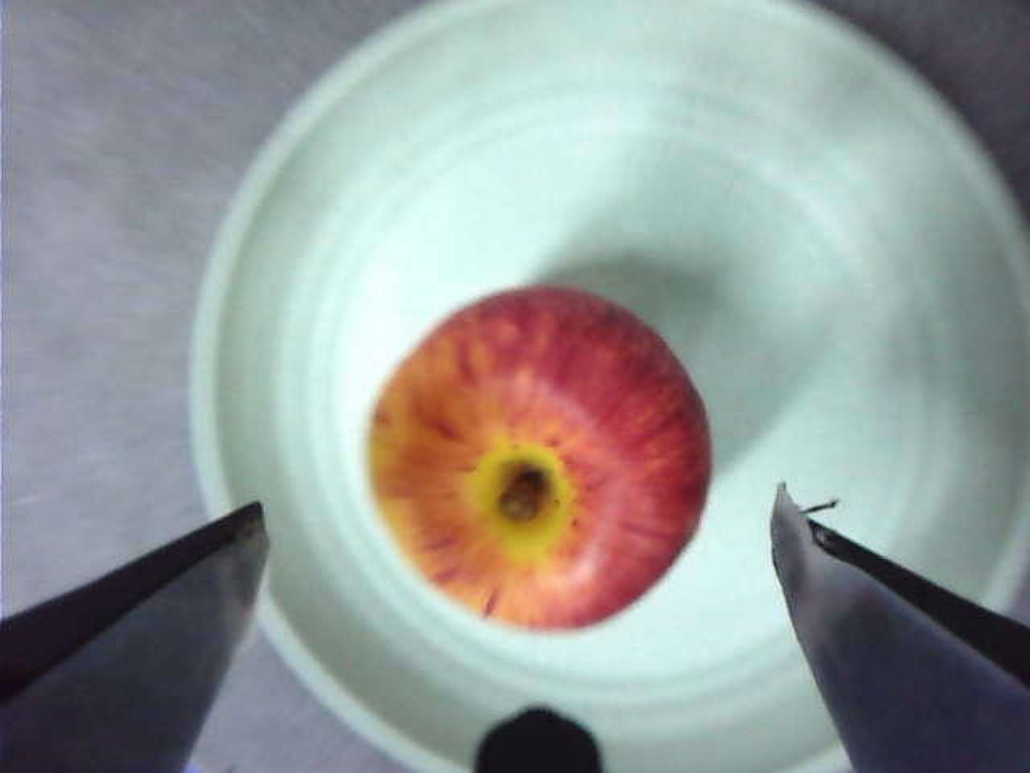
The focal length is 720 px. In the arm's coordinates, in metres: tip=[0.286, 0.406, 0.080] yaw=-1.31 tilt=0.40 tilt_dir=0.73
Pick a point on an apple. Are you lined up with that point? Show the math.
Apple: at (541, 454)
Where the gripper would land: (527, 524)
Error right in the picture ≈ 0.003 m
Error up in the picture ≈ 0.014 m
Picture right, in the arm's axes = (cos(yaw), sin(yaw)) = (cos(-1.31), sin(-1.31)) = (0.258, -0.966)
Picture up, in the arm's axes = (-sin(yaw), cos(yaw)) = (0.966, 0.258)
Move = error right × picture right + error up × picture up = 0.003 × (0.258, -0.966) + 0.014 × (0.966, 0.258) = (0.014, 0.001) m
Goal = tip + move = (0.286, 0.406) + (0.014, 0.001) = (0.300, 0.407) m
Distance to move = √(0.014² + 0.001²) = 0.014 m
Lined up (within 0.02 m)? 0.014 < 0.02, so yes
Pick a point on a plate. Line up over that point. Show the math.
Plate: at (324, 290)
Where the gripper would land: (527, 524)
Error right in the picture ≈ -0.069 m
Error up in the picture ≈ 0.051 m
Picture right, in the arm's axes = (cos(yaw), sin(yaw)) = (cos(-1.31), sin(-1.31)) = (0.258, -0.966)
Picture up, in the arm's axes = (-sin(yaw), cos(yaw)) = (0.966, 0.258)
Move = error right × picture right + error up × picture up = -0.069 × (0.258, -0.966) + 0.051 × (0.966, 0.258) = (0.031, 0.080) m
Goal = tip + move = (0.286, 0.406) + (0.031, 0.080) = (0.317, 0.486) m
Distance to move = √(0.031² + 0.080²) = 0.086 m
Already lined up (within 0.02 m)? 0.086 ≥ 0.02, so no
